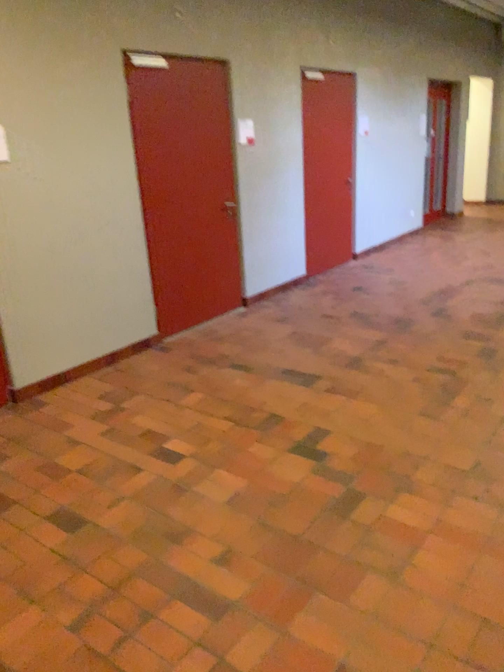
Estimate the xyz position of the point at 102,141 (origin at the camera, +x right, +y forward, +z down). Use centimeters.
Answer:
(-103, 389, -130)

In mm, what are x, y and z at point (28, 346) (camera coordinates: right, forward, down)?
(-1451, 3650, 117)

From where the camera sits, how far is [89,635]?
72.5 inches

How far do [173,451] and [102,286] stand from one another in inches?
63.6

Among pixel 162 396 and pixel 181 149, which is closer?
pixel 162 396

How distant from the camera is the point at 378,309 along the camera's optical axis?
4.85 meters

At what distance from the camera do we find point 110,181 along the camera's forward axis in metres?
4.00

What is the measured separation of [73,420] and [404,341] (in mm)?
2431

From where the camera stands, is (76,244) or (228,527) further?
(76,244)

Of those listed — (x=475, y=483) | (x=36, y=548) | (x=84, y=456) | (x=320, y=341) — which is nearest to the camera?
(x=36, y=548)

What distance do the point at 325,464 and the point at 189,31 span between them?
3.47 meters

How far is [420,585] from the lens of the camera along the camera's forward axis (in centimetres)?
197

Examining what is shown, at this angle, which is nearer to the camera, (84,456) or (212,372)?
(84,456)

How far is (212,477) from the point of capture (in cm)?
271

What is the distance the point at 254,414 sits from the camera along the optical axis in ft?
10.9

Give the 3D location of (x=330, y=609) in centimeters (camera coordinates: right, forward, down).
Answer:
(27, 190, 96)

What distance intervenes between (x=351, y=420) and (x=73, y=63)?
9.36ft

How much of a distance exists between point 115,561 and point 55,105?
2794 millimetres

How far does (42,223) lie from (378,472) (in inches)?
101

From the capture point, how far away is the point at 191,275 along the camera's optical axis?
15.9 feet

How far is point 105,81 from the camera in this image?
3828mm

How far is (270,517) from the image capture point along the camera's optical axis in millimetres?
2395

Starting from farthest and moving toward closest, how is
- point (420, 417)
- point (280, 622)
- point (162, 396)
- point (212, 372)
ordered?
1. point (212, 372)
2. point (162, 396)
3. point (420, 417)
4. point (280, 622)
